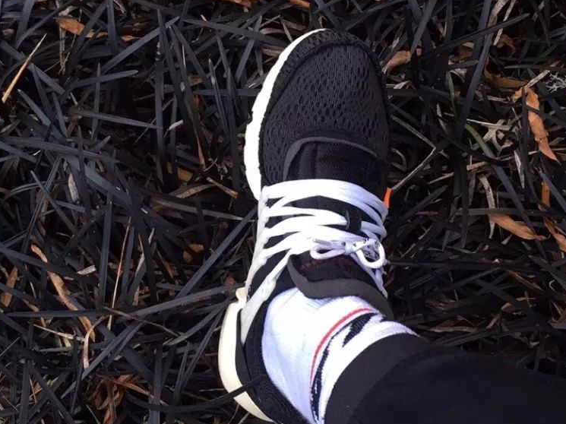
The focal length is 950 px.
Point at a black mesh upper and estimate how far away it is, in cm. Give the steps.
Location: (324, 100)
Edge pixels: (261, 158), (373, 58)
Size in pixels = sqrt((373 - 261)**2 + (158 - 58)**2) = 150 px
True size ~ 10.9 cm
Depth = focal length * true size / size in pixels = 950 * 10.9 / 150 = 69.0 cm
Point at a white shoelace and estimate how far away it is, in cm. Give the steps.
Location: (322, 224)
Edge pixels: (259, 210), (382, 236)
Size in pixels = sqrt((382 - 259)**2 + (236 - 210)**2) = 126 px
True size ~ 8.9 cm
Depth = focal length * true size / size in pixels = 950 * 8.9 / 126 = 67.1 cm
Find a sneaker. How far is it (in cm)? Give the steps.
Location: (311, 200)
Edge pixels: (264, 418), (345, 36)
Size in pixels = sqrt((345 - 264)**2 + (418 - 36)**2) = 390 px
True size ~ 28.1 cm
Depth = focal length * true size / size in pixels = 950 * 28.1 / 390 = 68.4 cm
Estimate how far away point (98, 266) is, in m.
0.665
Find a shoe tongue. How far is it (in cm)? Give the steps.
Location: (349, 171)
Edge pixels: (328, 134), (341, 292)
Size in pixels = sqrt((341 - 328)**2 + (292 - 134)**2) = 159 px
True size ~ 11.6 cm
Depth = focal length * true size / size in pixels = 950 * 11.6 / 159 = 69.3 cm
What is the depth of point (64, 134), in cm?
66.1
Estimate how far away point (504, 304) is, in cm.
67.9
